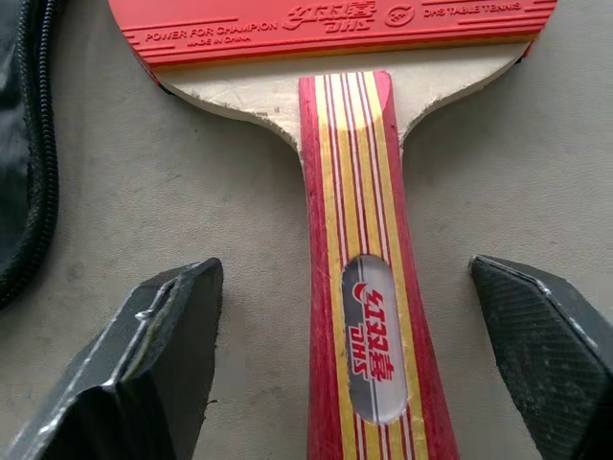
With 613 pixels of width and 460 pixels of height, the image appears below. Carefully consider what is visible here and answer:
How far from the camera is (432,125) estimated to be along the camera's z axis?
12.0cm

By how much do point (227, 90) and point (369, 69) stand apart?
42 mm

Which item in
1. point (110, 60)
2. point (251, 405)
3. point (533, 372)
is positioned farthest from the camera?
point (110, 60)

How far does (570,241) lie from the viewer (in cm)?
10.8

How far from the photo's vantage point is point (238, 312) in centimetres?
10.3

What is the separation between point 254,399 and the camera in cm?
9.6

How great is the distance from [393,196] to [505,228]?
0.04 metres

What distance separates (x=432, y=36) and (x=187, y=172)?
0.08 meters

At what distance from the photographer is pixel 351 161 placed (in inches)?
3.67

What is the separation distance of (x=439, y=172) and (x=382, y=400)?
69 mm

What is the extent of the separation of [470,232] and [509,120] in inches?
1.61

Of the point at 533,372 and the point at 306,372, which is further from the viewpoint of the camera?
the point at 306,372

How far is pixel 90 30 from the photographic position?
12.8 centimetres

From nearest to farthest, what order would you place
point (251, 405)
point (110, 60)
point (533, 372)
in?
1. point (533, 372)
2. point (251, 405)
3. point (110, 60)

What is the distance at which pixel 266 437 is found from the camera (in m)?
0.09

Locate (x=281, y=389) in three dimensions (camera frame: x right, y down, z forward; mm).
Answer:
(-5, 41, 97)

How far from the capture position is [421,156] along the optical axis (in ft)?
0.38

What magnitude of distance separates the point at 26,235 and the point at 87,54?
0.212 feet

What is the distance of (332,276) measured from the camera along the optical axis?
0.282ft

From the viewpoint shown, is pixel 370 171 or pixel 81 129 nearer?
pixel 370 171

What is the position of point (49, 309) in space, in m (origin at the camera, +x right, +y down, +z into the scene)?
(-0.070, 0.022, 0.104)

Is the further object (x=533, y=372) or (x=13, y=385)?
(x=13, y=385)

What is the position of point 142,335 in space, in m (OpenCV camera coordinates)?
(-0.026, 0.017, 0.062)
